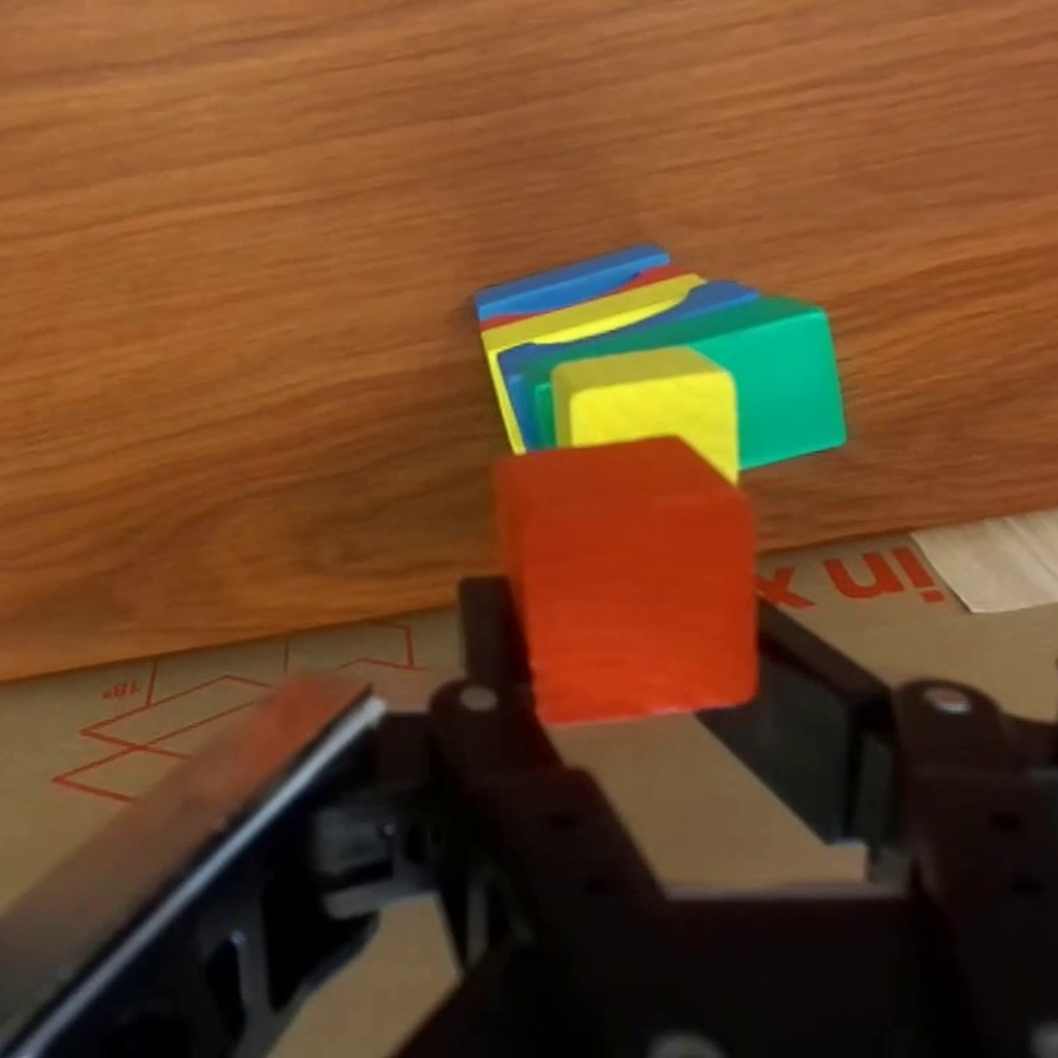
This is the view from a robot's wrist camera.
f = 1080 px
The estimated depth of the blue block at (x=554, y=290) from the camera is 33.3 cm.
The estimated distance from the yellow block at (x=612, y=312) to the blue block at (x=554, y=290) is 5.5 cm.
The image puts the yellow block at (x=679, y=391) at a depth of 19.8 cm.
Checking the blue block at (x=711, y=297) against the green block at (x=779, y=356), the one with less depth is the green block.
